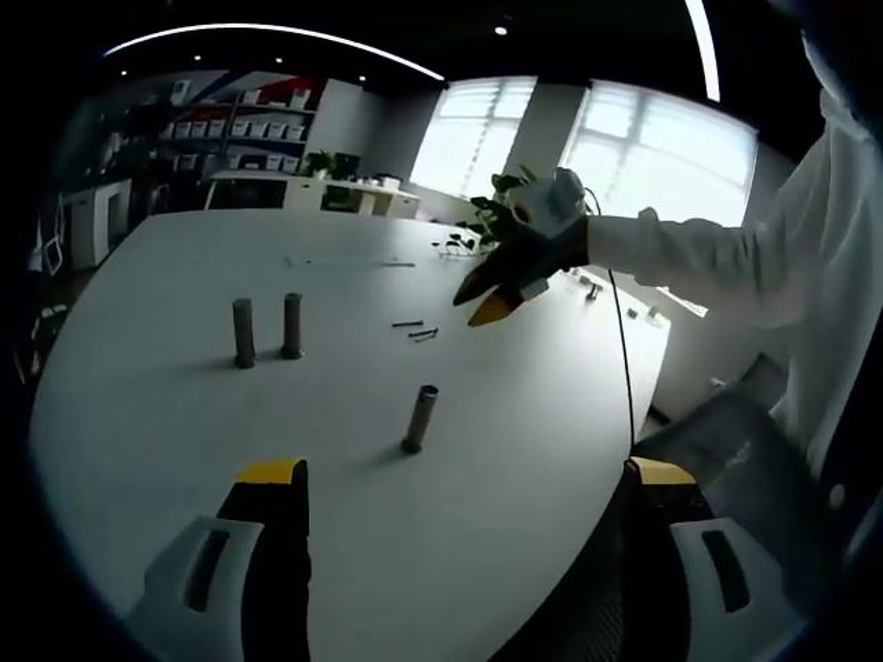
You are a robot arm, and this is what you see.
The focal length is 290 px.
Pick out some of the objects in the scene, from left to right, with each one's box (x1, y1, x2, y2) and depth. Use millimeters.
- dark metal cylinder: [233, 298, 255, 370]; 203 mm
- white storage bin: [248, 121, 268, 138]; 2952 mm
- dark metal cylinder: [281, 292, 302, 360]; 261 mm
- white storage bin: [286, 126, 304, 142]; 3445 mm
- green potted plant: [305, 150, 335, 179]; 2597 mm
- white cabinet: [385, 194, 419, 219]; 3103 mm
- dark metal cylinder: [401, 385, 439, 454]; 198 mm
- white window blind: [410, 77, 535, 197]; 3188 mm
- green potted plant: [448, 166, 537, 250]; 862 mm

